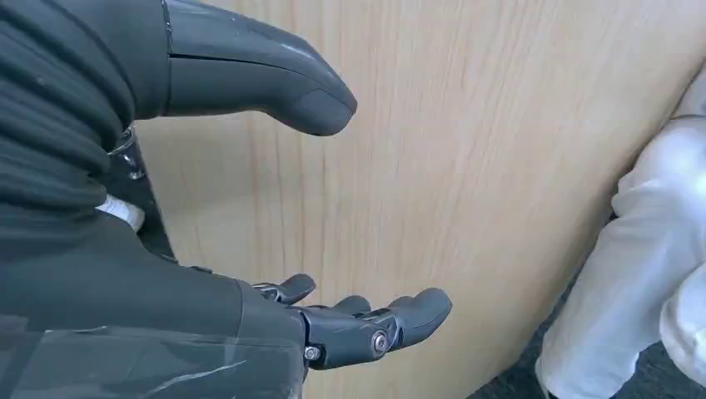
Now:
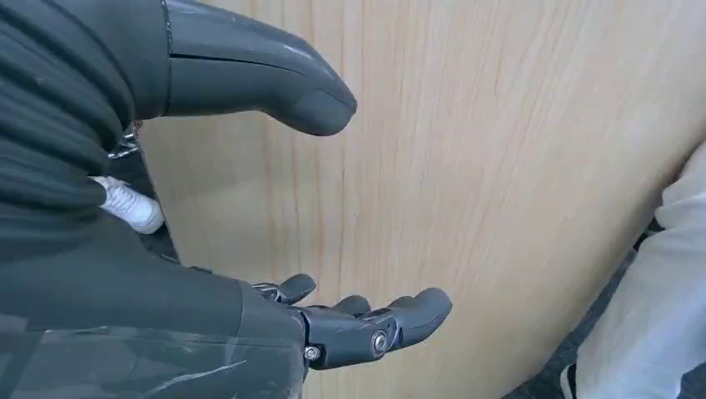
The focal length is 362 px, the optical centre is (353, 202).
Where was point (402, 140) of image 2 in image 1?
[379, 145]
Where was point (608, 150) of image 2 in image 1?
[569, 147]
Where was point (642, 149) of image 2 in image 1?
[599, 146]
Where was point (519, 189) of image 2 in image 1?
[490, 188]
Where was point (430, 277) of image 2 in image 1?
[406, 277]
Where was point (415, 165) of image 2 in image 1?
[393, 168]
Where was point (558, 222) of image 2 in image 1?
[528, 217]
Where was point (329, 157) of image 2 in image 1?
[311, 162]
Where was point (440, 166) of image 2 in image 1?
[416, 168]
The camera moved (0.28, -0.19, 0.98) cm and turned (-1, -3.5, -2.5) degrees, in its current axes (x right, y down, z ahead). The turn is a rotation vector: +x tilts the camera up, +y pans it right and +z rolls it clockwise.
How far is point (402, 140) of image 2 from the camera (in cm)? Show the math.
In image 1: (379, 145)
Lens distortion: small
Without the rotation = (379, 145) rotated by (1, 3.5, 2.5) degrees = (404, 140)
Disparity in x = 404 - 402 = 2 px, too small to triangulate
Depth by eye ≈ 18.4 cm
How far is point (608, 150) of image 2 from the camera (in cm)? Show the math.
In image 1: (569, 147)
Lens distortion: small
Without the rotation = (569, 147) rotated by (1, 3.5, 2.5) degrees = (603, 149)
Disparity in x = 603 - 608 = -5 px, too small to triangulate
Depth by eye ≈ 28.1 cm
